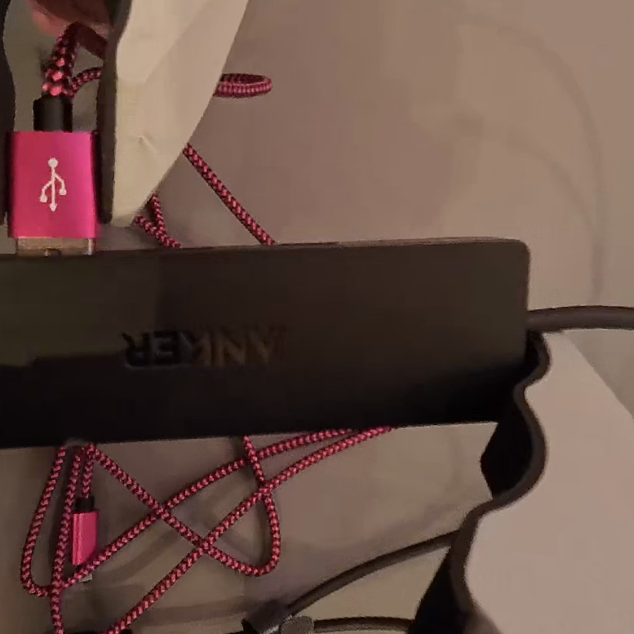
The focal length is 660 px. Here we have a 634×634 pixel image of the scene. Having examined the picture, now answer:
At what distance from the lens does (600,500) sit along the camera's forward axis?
0.090m

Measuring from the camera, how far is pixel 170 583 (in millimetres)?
212

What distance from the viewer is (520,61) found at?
0.941 ft

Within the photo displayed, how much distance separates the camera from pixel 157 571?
0.221 metres

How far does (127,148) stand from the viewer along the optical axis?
9.8 centimetres

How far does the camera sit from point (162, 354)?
0.332 ft

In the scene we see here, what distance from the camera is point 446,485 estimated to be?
0.816ft

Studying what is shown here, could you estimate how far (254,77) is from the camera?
259mm
